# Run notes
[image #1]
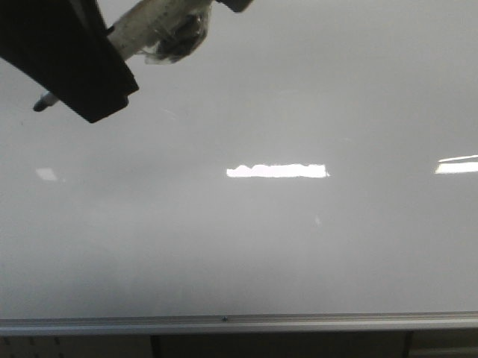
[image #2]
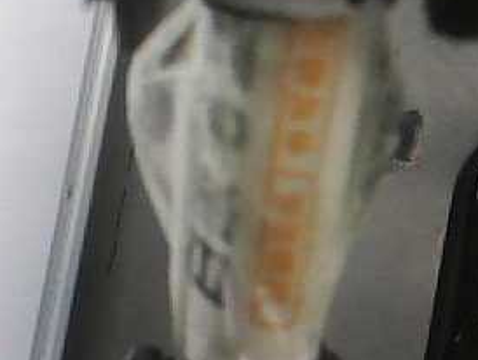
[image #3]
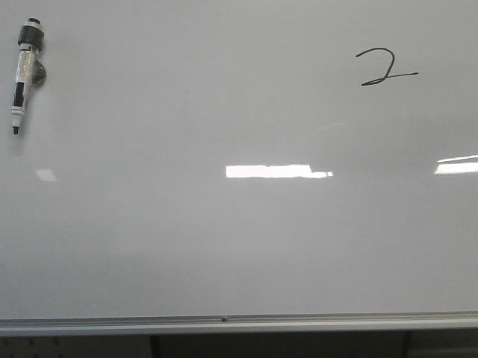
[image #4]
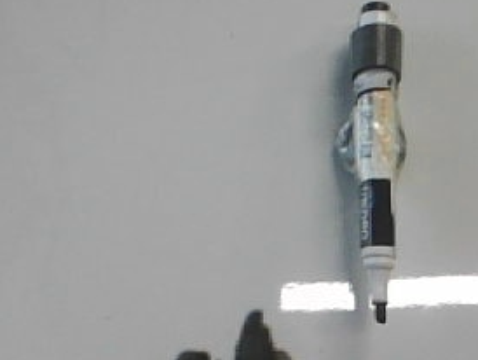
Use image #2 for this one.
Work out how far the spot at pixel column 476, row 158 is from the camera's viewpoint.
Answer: About 1008 mm
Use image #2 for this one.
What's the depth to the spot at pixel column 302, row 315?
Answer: About 85 mm
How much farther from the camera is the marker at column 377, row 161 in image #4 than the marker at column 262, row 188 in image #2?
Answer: 281 mm
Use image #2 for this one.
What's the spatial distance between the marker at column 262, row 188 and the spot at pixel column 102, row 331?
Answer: About 1061 mm
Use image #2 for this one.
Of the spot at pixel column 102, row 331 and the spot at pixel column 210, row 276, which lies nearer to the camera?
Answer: The spot at pixel column 210, row 276
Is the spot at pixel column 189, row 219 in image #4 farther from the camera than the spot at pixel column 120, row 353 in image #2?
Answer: No
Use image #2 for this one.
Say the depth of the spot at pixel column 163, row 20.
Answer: About 84 mm
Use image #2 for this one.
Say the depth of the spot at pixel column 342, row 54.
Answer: About 73 mm
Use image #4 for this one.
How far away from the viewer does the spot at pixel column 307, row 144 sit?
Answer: About 385 mm
